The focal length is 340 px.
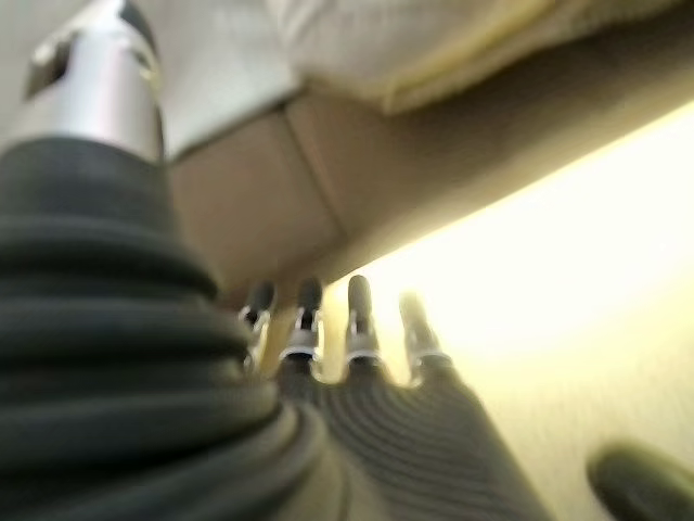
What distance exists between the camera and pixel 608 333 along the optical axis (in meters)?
0.325

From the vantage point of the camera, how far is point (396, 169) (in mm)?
265

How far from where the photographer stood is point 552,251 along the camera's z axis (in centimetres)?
36.8

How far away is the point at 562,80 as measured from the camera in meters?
0.250

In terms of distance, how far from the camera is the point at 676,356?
0.987 feet

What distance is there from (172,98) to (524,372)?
42.6 centimetres

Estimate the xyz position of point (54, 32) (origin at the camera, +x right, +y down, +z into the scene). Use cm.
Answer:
(-21.5, -16.6, 28.3)

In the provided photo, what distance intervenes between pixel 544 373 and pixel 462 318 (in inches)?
3.28

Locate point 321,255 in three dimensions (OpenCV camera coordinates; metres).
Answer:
(-0.001, 0.014, 0.270)

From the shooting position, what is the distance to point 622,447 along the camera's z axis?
28.3 centimetres

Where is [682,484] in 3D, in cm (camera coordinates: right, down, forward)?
(27.7, 19.0, 26.1)

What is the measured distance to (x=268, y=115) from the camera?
1.052 feet

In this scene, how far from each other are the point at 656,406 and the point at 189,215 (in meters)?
0.429

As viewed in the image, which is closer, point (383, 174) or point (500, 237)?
point (383, 174)

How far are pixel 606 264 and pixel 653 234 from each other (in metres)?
0.054

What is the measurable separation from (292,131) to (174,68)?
0.127 m

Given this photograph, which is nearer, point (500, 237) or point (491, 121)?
point (491, 121)

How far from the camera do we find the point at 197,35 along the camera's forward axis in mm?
307

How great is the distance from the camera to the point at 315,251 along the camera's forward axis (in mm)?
269

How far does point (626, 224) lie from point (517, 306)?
0.137 m
